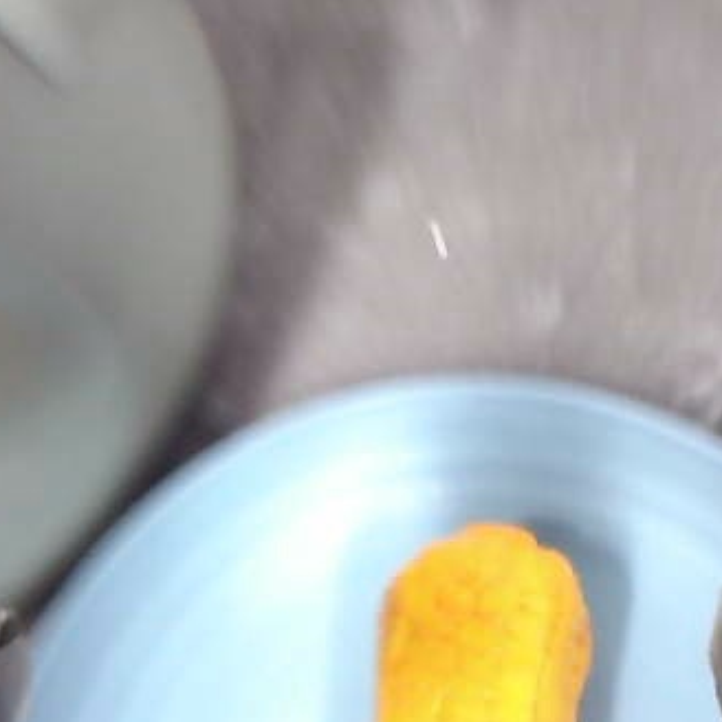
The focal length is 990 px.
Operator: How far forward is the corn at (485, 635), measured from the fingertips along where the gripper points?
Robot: Approximately 45 mm.
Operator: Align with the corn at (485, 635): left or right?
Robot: Right.
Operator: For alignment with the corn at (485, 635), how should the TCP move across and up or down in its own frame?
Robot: Right 20 mm and down 27 mm.
